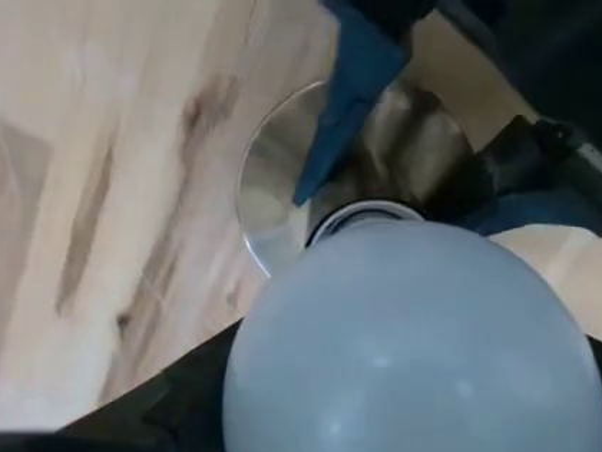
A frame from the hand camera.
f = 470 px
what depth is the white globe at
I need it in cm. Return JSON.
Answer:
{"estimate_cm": 6.1}
